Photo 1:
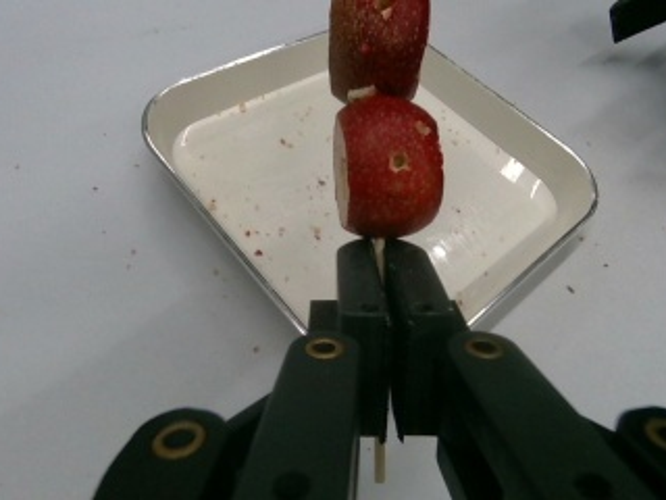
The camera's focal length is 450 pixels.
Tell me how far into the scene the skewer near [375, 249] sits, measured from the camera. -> Maybe 0.094 m.
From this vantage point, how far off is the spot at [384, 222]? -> The spot at [384, 222] sits about 0.088 m away.
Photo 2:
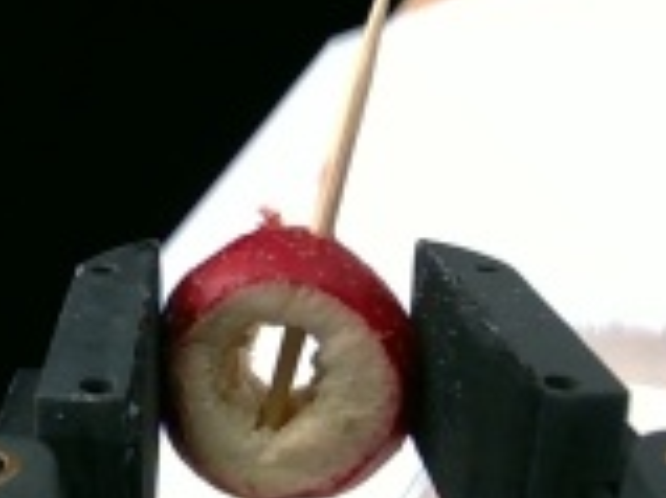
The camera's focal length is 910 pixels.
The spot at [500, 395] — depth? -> That's 0.079 m.
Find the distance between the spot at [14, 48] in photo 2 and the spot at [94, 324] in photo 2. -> 1.358 m or so.
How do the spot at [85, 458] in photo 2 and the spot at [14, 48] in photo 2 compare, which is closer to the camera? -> the spot at [85, 458] in photo 2
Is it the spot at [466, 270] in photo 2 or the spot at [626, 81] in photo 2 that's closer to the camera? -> The spot at [466, 270] in photo 2.
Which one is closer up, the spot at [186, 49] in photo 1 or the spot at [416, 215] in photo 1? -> The spot at [416, 215] in photo 1, I think.
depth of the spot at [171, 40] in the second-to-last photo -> 0.234 m, roughly.
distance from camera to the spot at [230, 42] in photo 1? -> That's 0.240 m.
